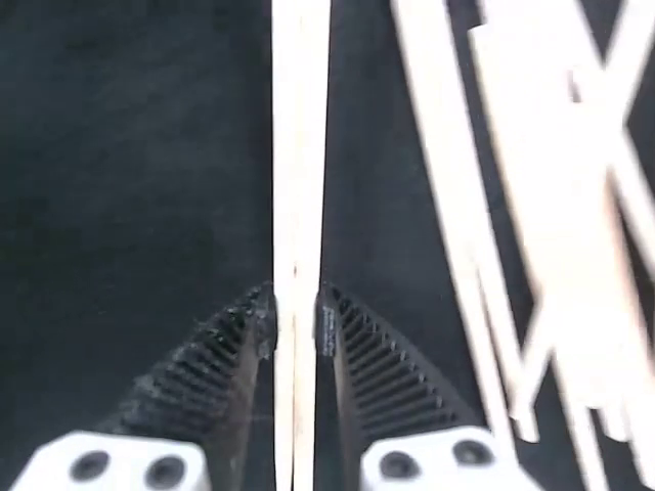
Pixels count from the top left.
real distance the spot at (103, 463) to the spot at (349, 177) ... 10 centimeters
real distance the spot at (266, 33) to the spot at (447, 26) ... 5 centimeters
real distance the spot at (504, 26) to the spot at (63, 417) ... 20 centimeters
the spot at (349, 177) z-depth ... 15 centimeters
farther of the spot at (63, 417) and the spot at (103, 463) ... the spot at (63, 417)
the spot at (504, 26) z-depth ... 14 centimeters
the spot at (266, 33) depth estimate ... 14 centimeters
